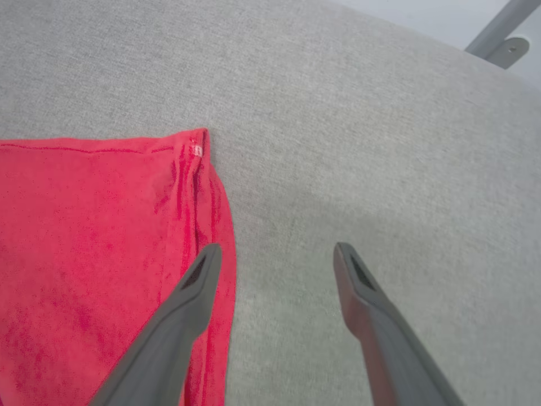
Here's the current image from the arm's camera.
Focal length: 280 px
Depth estimate for point (511,379), please.
~209 mm

Which lies at the greater depth: point (88,358) or point (77,69)?
point (77,69)

From the camera's point of view, is point (313,292) more than 100 mm away? (Y/N)
Y

